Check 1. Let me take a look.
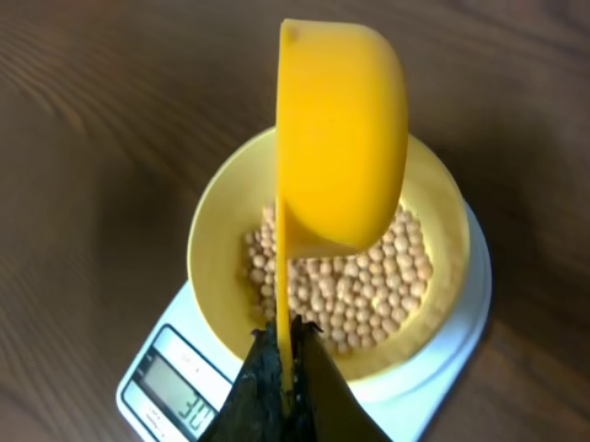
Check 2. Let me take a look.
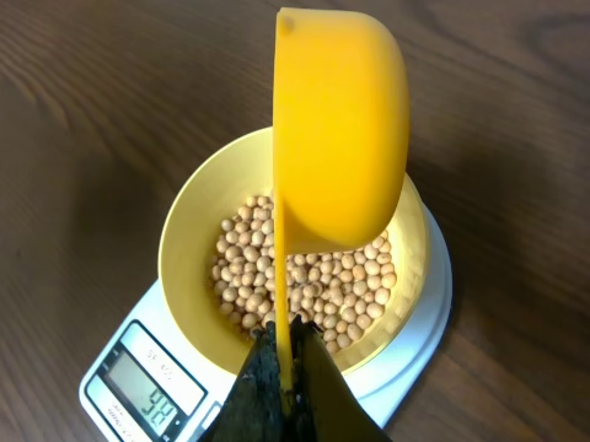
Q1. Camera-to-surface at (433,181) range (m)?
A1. 0.259

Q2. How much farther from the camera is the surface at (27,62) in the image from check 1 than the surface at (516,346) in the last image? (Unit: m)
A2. 0.222

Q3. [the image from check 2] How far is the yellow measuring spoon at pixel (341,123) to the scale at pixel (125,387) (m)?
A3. 0.214

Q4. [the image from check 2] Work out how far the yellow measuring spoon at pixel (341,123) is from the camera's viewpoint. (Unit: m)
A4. 0.092

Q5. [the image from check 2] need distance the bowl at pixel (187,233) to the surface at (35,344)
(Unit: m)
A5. 0.174

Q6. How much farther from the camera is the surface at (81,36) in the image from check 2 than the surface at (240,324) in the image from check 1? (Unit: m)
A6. 0.228

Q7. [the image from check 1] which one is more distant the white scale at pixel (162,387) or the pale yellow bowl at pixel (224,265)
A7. white scale

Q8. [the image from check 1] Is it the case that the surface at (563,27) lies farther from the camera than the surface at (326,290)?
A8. Yes.

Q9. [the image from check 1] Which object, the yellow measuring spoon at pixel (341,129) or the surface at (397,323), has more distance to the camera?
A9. surface at (397,323)

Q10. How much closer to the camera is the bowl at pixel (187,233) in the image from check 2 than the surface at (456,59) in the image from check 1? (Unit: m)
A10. 0.083

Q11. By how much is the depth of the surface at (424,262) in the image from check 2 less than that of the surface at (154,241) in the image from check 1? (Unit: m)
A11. 0.138

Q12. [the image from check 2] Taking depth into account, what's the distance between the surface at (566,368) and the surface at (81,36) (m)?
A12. 0.493

